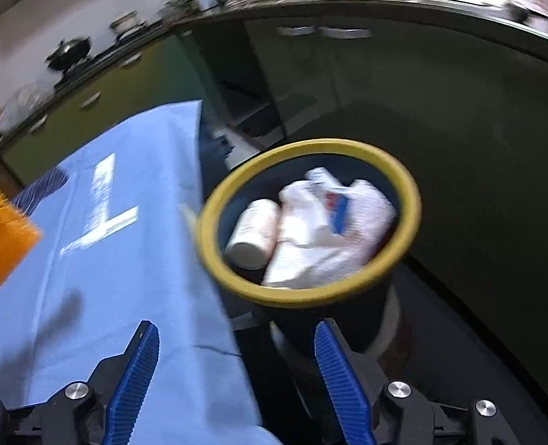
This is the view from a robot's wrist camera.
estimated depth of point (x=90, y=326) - 23 cm
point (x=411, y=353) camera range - 50 cm
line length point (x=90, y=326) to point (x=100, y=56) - 188 cm
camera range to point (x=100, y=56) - 150 cm
